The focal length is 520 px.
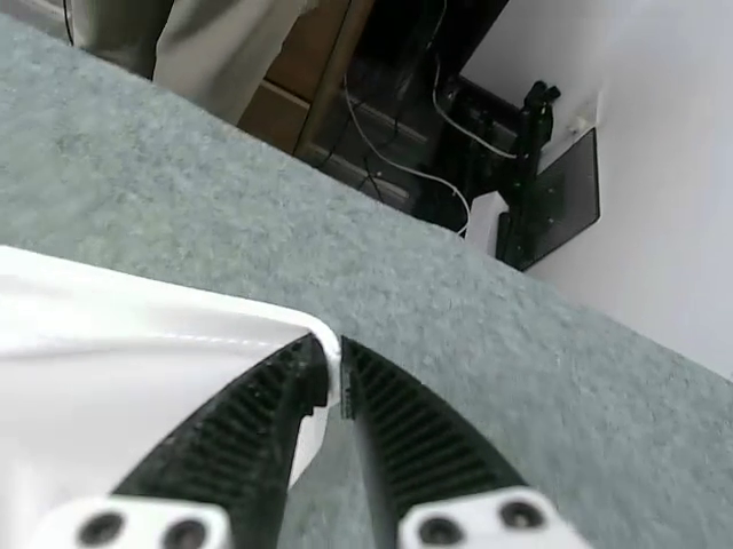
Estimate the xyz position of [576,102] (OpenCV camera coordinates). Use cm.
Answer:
(49.3, -37.6, 118.9)

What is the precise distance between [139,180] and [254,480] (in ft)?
0.912

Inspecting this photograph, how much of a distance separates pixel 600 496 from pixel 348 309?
19.6cm

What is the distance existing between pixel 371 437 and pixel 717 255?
750 mm

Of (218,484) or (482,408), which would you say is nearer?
(218,484)

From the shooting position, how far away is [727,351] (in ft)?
2.029

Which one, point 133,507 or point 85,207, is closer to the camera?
point 133,507

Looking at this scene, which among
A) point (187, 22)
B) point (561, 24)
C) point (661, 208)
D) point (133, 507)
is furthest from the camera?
point (561, 24)

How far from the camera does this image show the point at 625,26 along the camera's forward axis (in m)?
1.082

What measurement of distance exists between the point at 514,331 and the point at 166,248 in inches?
9.28

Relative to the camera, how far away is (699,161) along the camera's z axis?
76.8 centimetres

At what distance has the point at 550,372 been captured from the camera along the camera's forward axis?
0.357 m

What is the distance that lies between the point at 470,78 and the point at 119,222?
1219mm

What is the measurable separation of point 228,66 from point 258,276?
1.034 ft

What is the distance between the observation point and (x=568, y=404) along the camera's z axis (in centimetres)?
35.0

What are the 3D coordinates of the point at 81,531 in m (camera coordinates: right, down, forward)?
(-0.038, 0.036, 0.071)

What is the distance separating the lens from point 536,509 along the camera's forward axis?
75mm

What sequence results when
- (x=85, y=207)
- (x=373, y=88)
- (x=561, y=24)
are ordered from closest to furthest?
(x=85, y=207)
(x=561, y=24)
(x=373, y=88)

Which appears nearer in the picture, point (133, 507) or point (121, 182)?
point (133, 507)

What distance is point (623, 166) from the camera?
93.2 cm

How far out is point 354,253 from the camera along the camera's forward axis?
1.146 feet

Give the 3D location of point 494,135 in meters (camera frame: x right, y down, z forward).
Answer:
(0.352, -0.346, 1.364)

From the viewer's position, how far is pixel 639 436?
357 mm
